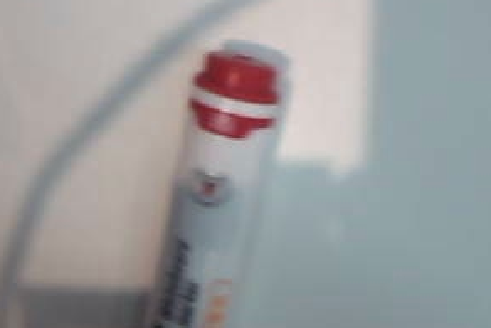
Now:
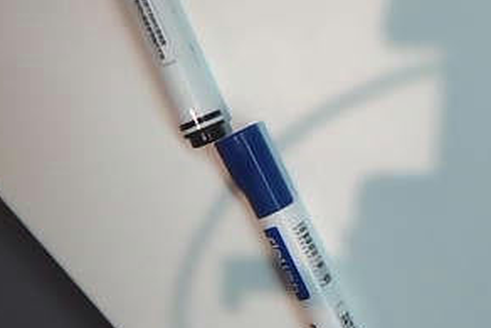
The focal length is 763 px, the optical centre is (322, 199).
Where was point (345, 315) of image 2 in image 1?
out of view
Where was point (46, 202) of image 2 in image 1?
out of view
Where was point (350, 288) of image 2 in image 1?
out of view
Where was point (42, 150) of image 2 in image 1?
out of view
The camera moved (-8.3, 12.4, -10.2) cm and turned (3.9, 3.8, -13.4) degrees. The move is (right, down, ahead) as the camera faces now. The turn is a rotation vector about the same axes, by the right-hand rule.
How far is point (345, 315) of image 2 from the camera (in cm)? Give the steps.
In image 1: out of view, so can't triangulate
Depth ≈ 27.6 cm
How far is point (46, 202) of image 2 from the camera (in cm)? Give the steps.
In image 1: out of view, so can't triangulate
Depth ≈ 28.6 cm
